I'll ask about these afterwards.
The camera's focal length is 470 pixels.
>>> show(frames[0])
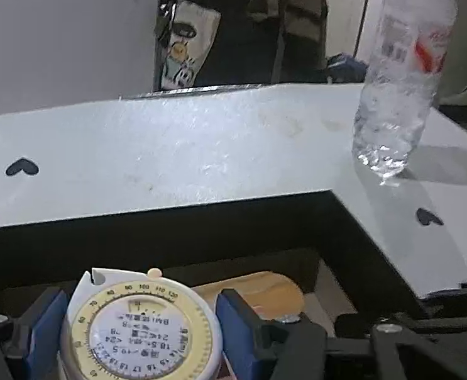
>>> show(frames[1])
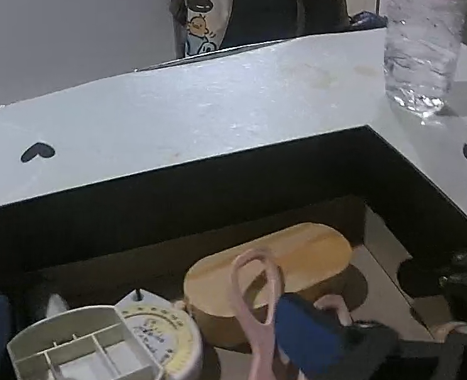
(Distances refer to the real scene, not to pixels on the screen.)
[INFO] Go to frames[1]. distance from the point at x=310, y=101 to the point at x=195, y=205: 20.9 cm
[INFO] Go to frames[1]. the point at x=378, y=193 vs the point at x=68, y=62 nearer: the point at x=378, y=193
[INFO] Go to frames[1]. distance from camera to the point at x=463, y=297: 13.9 cm
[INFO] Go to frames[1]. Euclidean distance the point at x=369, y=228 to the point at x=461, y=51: 37.7 cm
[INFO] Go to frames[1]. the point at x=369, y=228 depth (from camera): 24.9 cm
